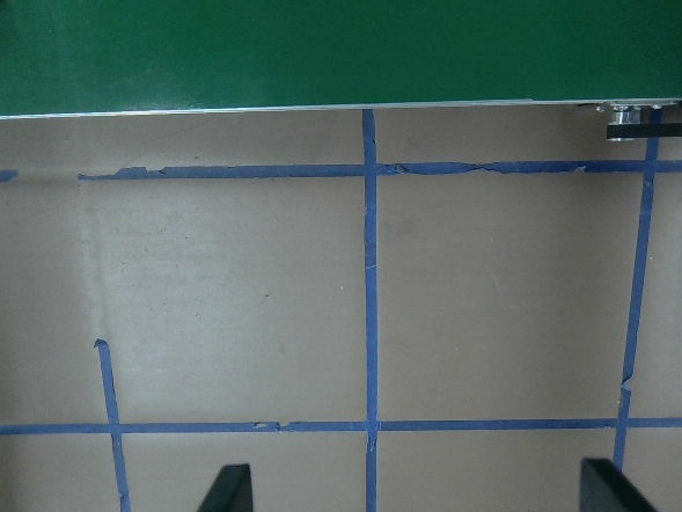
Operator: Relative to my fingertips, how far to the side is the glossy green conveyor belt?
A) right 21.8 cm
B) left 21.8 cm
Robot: B
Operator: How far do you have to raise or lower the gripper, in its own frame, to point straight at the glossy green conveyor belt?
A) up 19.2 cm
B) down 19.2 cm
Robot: A
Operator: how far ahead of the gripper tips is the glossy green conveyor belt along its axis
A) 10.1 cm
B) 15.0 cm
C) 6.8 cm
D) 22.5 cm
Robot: D
